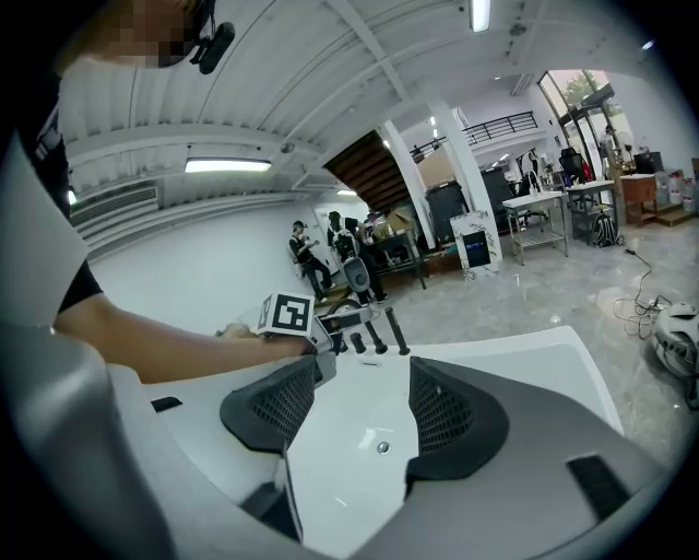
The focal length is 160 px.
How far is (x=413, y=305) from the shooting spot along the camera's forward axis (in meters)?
2.048

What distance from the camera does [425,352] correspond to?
1.796ft

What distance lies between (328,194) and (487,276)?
4.914 m

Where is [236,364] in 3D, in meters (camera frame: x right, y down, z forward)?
(-0.157, 0.107, 0.172)

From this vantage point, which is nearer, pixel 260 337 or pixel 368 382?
pixel 260 337

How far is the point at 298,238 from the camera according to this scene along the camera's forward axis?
3418 mm

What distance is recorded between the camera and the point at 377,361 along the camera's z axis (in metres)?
0.617

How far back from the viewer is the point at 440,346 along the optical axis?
0.542 metres

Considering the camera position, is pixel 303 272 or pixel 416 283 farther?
pixel 303 272

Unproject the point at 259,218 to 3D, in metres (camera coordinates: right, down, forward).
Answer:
(-2.115, -1.366, 3.115)

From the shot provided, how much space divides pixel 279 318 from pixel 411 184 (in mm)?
3060

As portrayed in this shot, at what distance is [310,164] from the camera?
275.2cm

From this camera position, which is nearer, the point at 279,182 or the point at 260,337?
the point at 260,337

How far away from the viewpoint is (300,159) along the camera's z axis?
2.662 m

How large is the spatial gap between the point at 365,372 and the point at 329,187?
181.50 inches

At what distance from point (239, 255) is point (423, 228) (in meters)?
3.367

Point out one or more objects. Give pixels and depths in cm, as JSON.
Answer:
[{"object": "tallest post", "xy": [394, 329], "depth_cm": 57.1}]

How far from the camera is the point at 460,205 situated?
219.9cm
